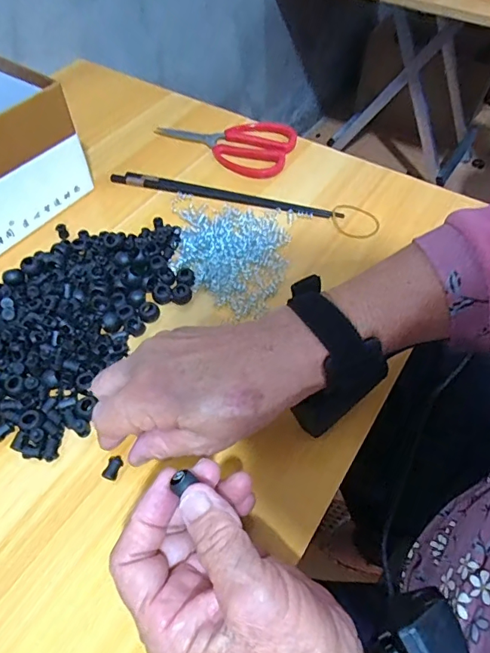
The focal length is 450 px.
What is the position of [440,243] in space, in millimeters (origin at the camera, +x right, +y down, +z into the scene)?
(118, -50, 270)

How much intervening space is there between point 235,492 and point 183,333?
97 mm

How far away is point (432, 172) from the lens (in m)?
1.300

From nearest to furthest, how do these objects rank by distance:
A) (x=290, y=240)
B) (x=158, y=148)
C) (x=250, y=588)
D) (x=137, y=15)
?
(x=250, y=588) → (x=290, y=240) → (x=158, y=148) → (x=137, y=15)

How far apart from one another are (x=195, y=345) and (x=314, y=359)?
2.69 inches

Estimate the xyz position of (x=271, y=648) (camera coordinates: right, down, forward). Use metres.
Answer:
(0.011, 0.132, 0.183)

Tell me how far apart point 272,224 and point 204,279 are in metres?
0.101

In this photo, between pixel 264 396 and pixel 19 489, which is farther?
pixel 19 489

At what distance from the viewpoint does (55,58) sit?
64.6cm

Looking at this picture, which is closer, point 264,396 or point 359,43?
point 264,396

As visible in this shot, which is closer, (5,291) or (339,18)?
(5,291)

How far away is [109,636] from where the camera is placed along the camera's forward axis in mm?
254

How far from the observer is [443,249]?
26.6cm

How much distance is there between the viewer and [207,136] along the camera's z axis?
0.540 metres

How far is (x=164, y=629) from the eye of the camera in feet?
0.658

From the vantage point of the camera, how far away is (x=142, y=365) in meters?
0.244

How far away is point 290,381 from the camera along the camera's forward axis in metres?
0.251

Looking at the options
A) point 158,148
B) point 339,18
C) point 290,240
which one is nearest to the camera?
point 290,240

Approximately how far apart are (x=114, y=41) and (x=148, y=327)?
55.7cm

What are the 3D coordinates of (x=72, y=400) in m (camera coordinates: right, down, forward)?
(-0.126, 0.054, 0.327)

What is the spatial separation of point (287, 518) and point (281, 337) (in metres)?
0.118

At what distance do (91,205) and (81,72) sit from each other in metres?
0.250

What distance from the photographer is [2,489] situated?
0.975 ft
